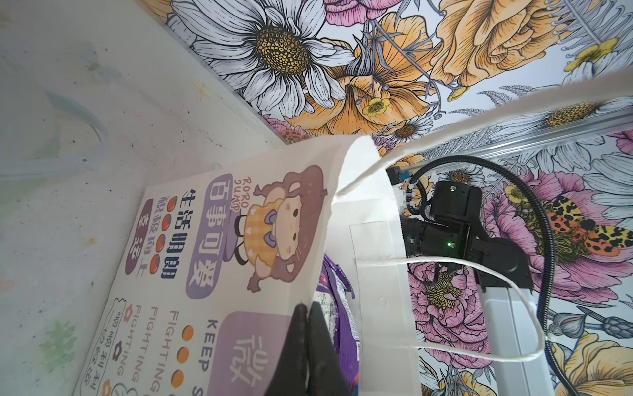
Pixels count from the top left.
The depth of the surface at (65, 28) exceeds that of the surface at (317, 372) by eighteen centimetres.
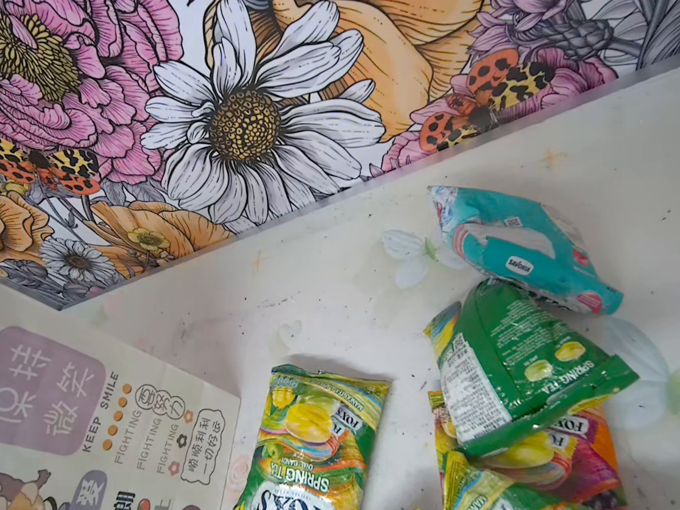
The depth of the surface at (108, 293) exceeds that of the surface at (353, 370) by thirty-three centimetres.
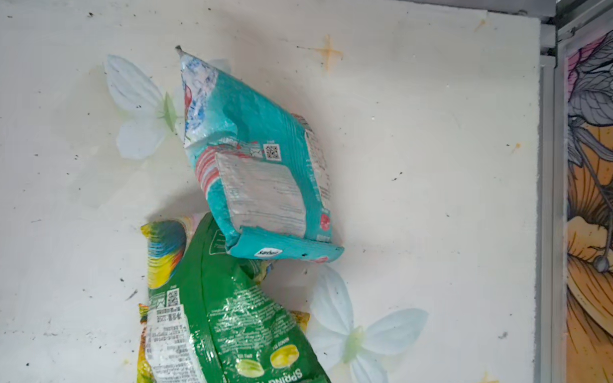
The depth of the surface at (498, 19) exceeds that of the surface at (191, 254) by thirteen centimetres.
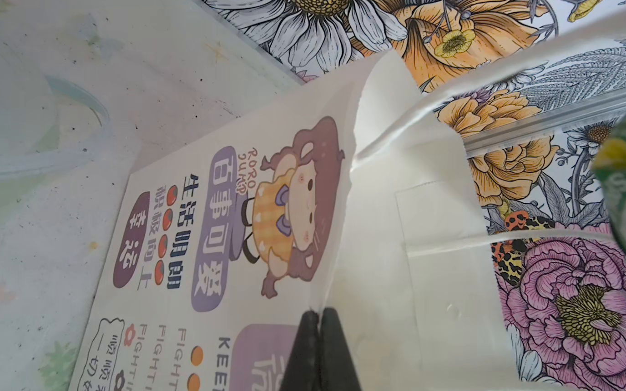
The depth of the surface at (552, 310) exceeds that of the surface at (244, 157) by forty-seven centimetres.
